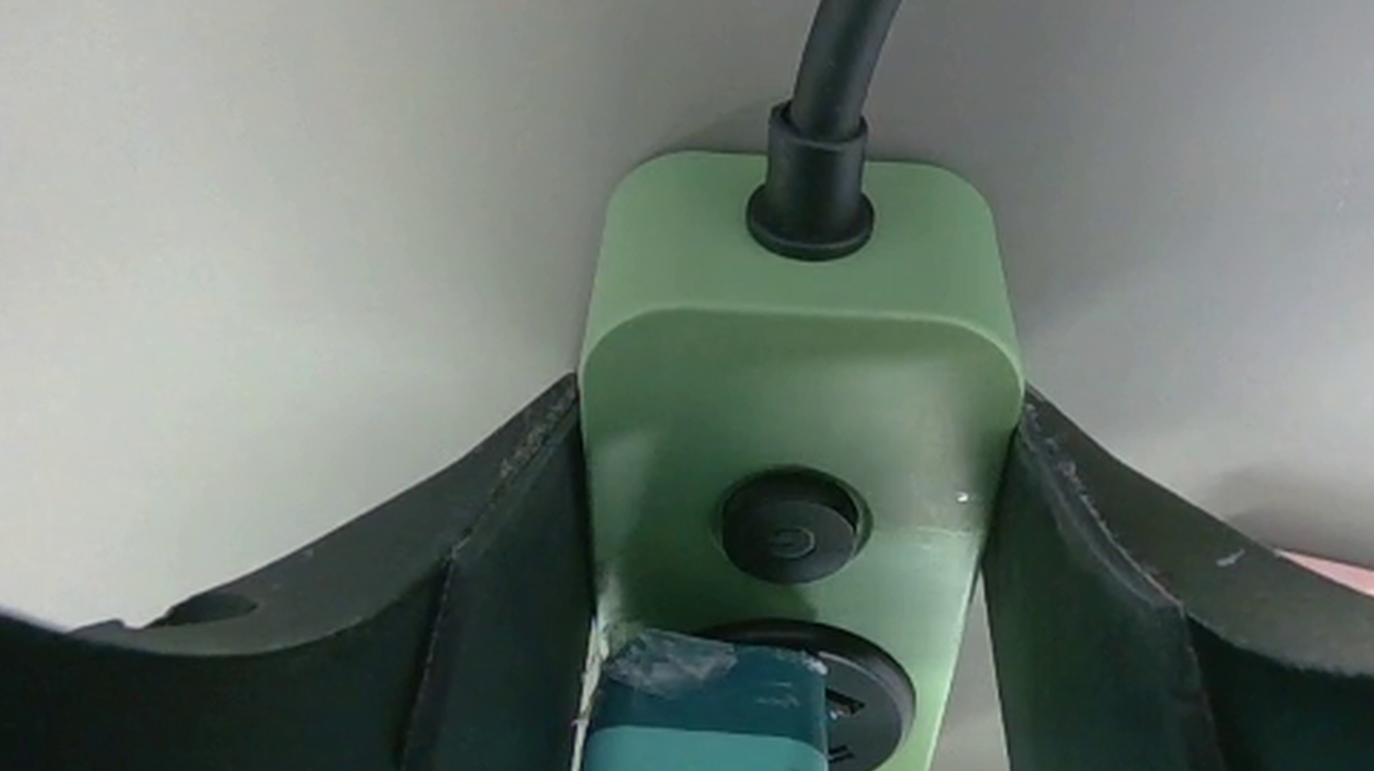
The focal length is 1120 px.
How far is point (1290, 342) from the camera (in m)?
0.148
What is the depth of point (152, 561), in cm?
16.5
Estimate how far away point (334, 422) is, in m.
0.150
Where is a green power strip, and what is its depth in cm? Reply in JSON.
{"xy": [866, 368], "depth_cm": 10.7}
